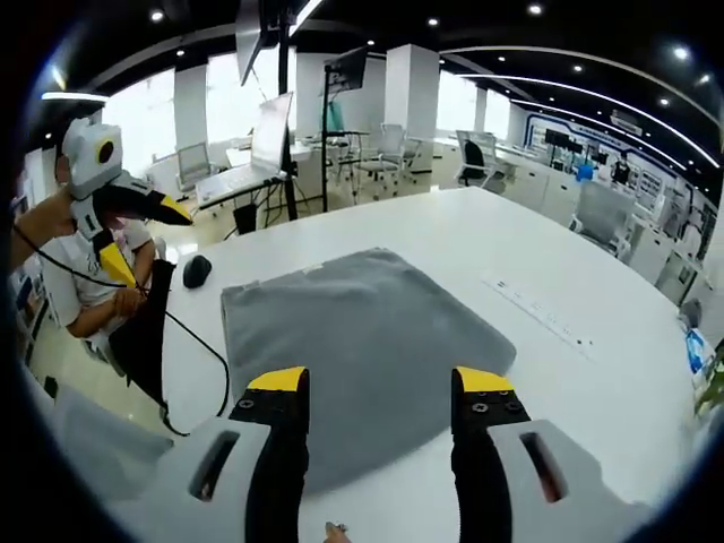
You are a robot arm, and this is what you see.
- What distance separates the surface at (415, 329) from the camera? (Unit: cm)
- 33.6 cm
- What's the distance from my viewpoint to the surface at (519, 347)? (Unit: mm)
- 302 mm
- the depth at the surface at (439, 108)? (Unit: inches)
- 170.8 in
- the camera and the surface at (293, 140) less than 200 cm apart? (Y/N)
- N
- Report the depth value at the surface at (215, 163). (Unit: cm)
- 340.4 cm
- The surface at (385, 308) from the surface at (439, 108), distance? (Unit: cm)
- 550.5 cm
